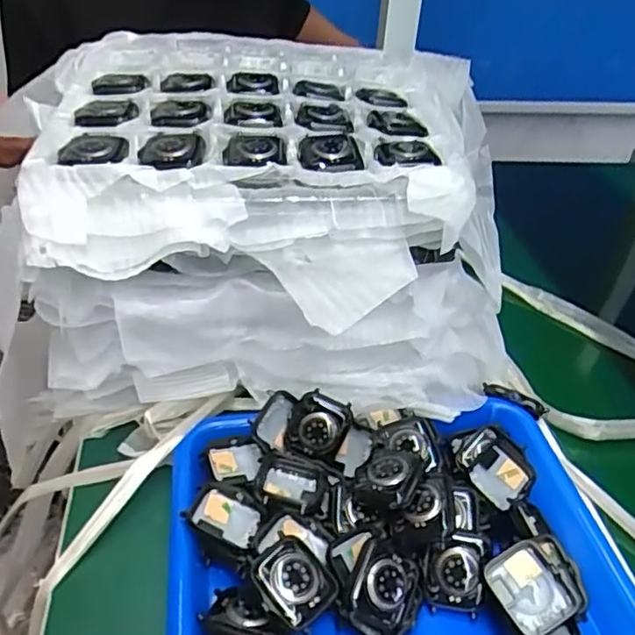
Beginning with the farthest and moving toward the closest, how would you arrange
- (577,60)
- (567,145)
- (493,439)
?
(567,145) > (577,60) > (493,439)

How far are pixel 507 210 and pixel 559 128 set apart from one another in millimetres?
596

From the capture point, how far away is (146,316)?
1.258 feet

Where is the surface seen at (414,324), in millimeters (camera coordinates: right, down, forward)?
(63, 5, 404)

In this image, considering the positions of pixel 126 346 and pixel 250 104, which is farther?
pixel 250 104

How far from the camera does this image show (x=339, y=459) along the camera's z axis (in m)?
0.41

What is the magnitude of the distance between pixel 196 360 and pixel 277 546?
13.4 cm

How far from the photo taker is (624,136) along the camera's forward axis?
1464 millimetres

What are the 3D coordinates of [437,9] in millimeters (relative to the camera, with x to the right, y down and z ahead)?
(163, -420, 848)

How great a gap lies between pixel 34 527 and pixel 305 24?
35.53 inches

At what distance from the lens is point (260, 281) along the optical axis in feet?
1.31

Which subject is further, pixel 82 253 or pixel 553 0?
pixel 553 0

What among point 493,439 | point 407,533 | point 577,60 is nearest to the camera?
point 407,533

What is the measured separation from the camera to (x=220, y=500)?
374mm

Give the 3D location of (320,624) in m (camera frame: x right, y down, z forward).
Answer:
(0.002, 0.166, 0.336)

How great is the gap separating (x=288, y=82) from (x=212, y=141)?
12.1 cm

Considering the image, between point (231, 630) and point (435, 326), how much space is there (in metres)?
0.22

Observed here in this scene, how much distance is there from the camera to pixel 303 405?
0.40 metres

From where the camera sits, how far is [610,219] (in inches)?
36.55

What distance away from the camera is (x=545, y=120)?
1370 mm

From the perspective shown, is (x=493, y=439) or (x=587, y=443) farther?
(x=587, y=443)

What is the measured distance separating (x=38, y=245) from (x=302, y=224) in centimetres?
14.9

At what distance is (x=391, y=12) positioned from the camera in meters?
0.70
